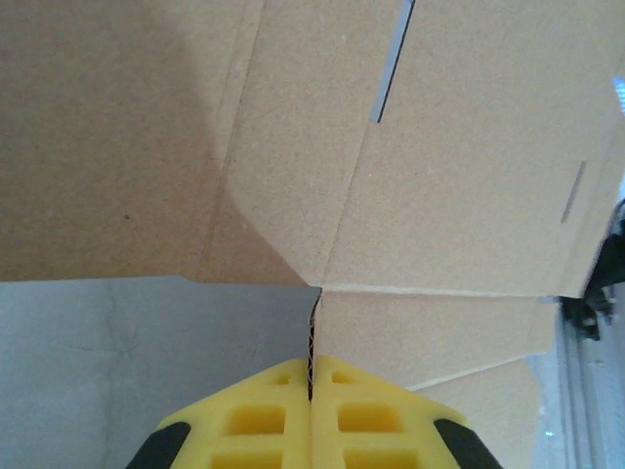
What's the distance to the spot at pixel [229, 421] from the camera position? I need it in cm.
6.7 centimeters

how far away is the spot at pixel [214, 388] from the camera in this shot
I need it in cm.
20.1 centimeters

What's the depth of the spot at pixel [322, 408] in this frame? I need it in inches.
2.6 inches

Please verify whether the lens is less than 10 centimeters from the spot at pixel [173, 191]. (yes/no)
yes

